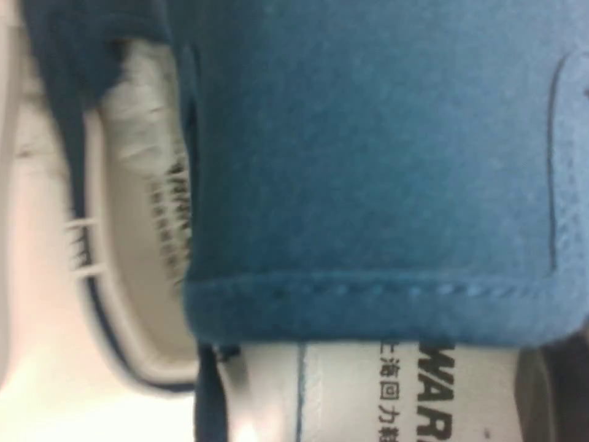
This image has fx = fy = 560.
(1) Farther one, pixel [52, 350] or pixel [170, 291]? Answer in a sentence.
Solution: Of the two, pixel [52, 350] and pixel [170, 291], the farther is pixel [52, 350].
(2) Find the depth of pixel [29, 237]. In centimetres, please. Answer in a sentence.
Solution: Pixel [29, 237] lies at roughly 27.8 cm from the camera.
(3) Depth estimate for pixel [107, 51], please. In centimetres, please. Answer in a sentence.
Solution: Pixel [107, 51] appears at a camera distance of 20.9 cm.
(4) Give me the range from the camera to pixel [110, 34]. In centimetres, please. Answer in a sentence.
Solution: Pixel [110, 34] appears at a camera distance of 20.2 cm.
